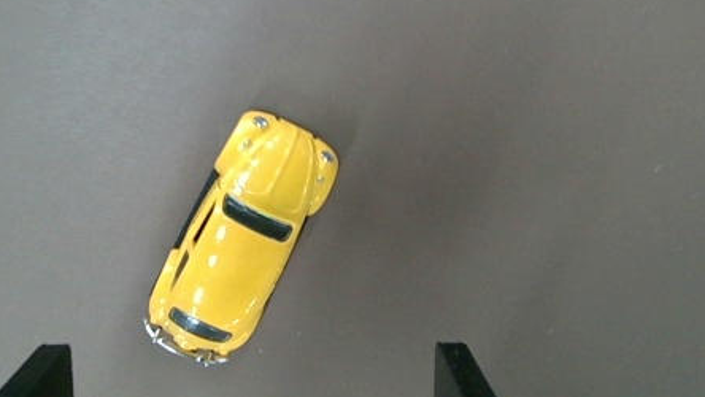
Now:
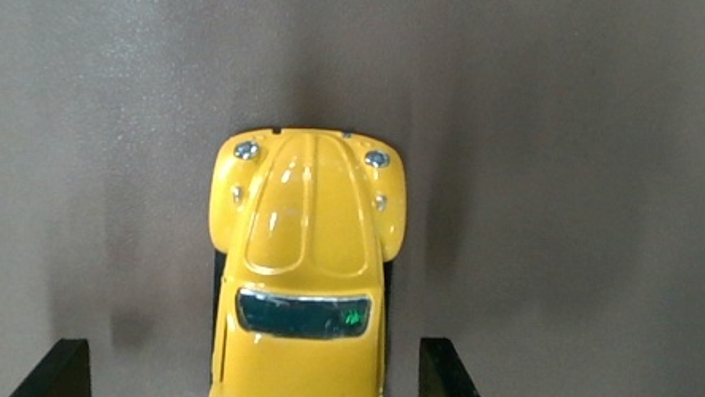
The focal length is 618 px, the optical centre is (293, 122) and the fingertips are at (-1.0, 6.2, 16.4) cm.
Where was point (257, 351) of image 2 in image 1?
[224, 228]
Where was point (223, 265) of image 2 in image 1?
[216, 179]
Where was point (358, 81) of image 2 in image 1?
[333, 110]
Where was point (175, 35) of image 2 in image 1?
[242, 41]
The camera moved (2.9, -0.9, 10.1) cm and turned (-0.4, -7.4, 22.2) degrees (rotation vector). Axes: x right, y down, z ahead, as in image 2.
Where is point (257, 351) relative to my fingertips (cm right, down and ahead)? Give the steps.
Match in image 1: (224, 228)
Lens distortion: small
Without the rotation = (224, 228) rotated by (0.4, 7.4, -22.2) degrees = (346, 226)
Parallax in y = 226 - 351 = -125 px
Pixels from centre = 226 - 122 = 104 px
Depth = (focal length * move down - pixels from centre * move ahead) / parallax = (618 * (-0.9) - 104 * 10.1) / (-125) = (-556.2 - 1050.4) / (-125) = -1606.6 / (-125) = 12.9 cm
Right of the camera = (x - centre x) * depth / focal length = (257 - 293) * 12.9 / 618 = -0.8 cm
Down from the camera = (y - centre y) * depth / focal length = (351 - 122) * 12.9 / 618 = 4.8 cm
From the fingertips = (right, down, depth) - fingertips = (-0.8, 4.8, 12.9) - (-1.0, 6.2, 16.4) = (0.2, -1.4, -3.5) cm
If I closed now, would that point be between the fingertips? maybe
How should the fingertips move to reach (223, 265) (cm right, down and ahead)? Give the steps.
Match in image 1: (216, 179)
Lens distortion: small
Without the rotation = (216, 179) rotated by (0.4, 7.4, -22.2) degrees = (320, 184)
Parallax in x = 320 - 223 = 97 px
Pixels from centre = 320 - 293 = 27 px
Depth = (focal length * move right - pixels from centre * move ahead) / parallax = (618 * 2.9 - 27 * 10.1) / 97 = (1792.2 - 272.7) / 97 = 1519.5 / 97 = 15.7 cm
Right of the camera = (x - centre x) * depth / focal length = (223 - 293) * 15.7 / 618 = -1.8 cm
Down from the camera = (y - centre y) * depth / focal length = (265 - 122) * 15.7 / 618 = 3.6 cm
From the fingertips = (right, down, depth) - fingertips = (-1.8, 3.6, 15.7) - (-1.0, 6.2, 16.4) = (-0.8, -2.6, -0.7) cm
If I closed now, would that point be between the fingertips? no
